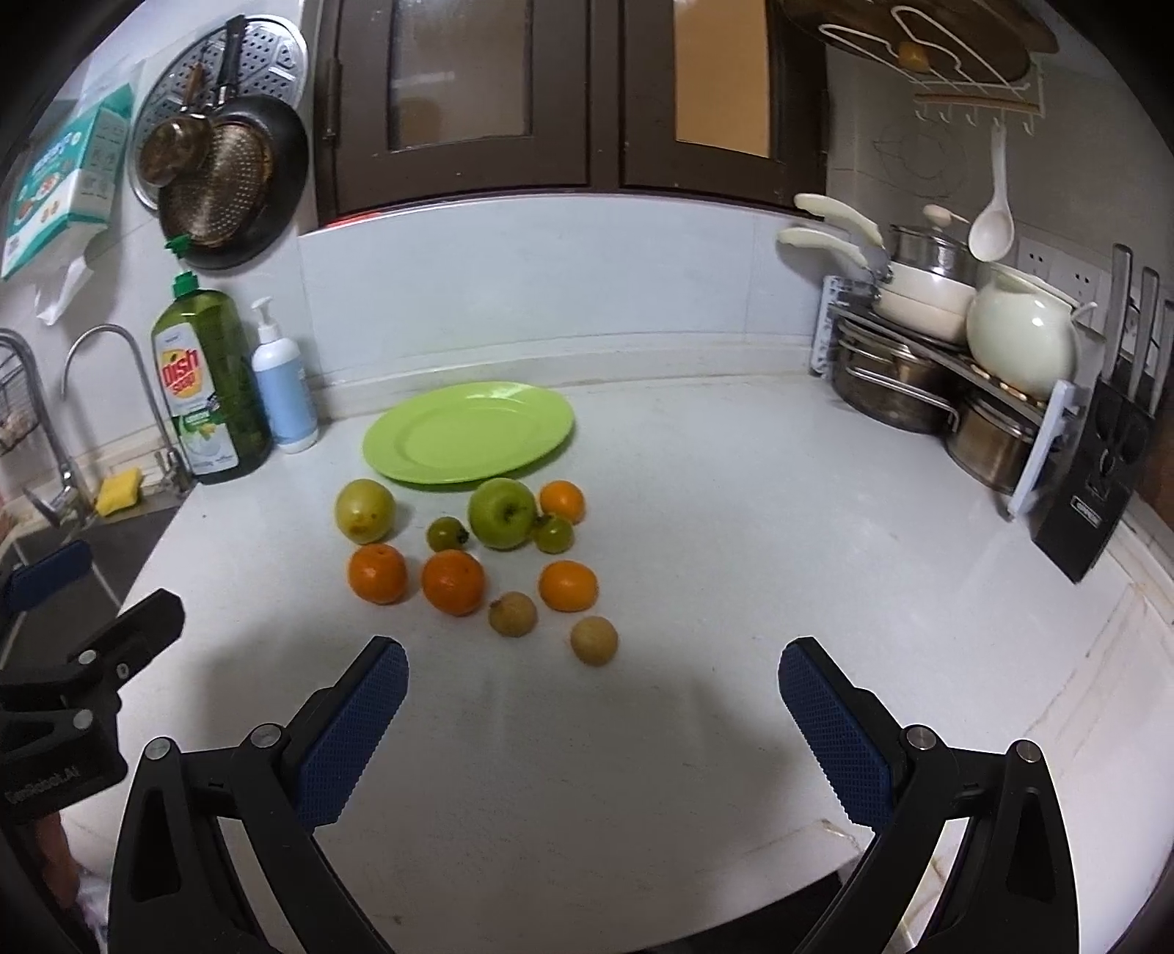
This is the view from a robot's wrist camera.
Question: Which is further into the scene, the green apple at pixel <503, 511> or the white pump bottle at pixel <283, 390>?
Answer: It's the white pump bottle.

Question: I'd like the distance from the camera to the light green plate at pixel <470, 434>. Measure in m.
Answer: That's 0.46 m.

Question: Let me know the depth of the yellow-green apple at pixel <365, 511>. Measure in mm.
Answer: Looks like 301 mm.

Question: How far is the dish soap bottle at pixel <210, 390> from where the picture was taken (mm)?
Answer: The depth is 341 mm.

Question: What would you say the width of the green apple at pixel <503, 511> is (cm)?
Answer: Somewhere near 5 cm.

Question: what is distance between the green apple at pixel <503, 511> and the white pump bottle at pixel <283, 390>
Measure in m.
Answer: Close to 0.32 m.

